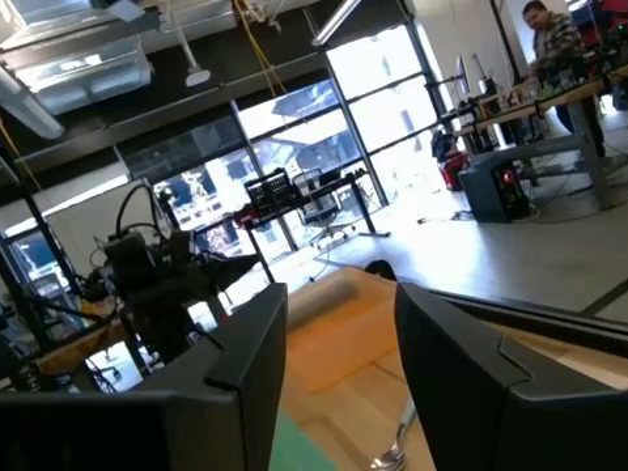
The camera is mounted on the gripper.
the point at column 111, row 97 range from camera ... 4.4 m
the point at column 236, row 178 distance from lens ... 4.7 m
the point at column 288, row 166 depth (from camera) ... 4.8 m
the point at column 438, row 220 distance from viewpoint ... 4.3 m
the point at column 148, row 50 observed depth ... 4.4 m
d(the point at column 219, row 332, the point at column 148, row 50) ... 5.1 m
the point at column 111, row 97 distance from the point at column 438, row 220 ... 3.6 m
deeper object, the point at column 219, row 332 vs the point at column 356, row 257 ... the point at column 356, row 257
